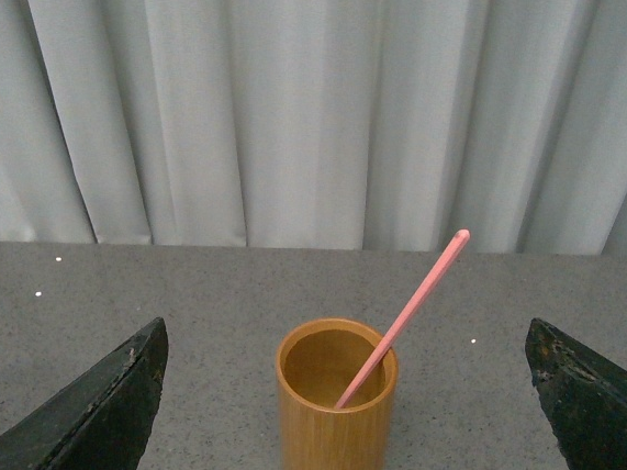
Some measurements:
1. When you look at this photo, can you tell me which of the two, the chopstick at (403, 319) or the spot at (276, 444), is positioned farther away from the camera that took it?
The spot at (276, 444).
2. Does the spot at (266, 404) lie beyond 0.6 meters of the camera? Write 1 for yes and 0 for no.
0
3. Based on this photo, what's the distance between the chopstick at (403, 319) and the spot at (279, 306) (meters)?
0.273 meters.
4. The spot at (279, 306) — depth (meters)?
0.530 meters.
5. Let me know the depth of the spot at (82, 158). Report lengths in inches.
21.8 inches.
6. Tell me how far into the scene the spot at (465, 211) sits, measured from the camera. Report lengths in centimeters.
66.1 centimeters.
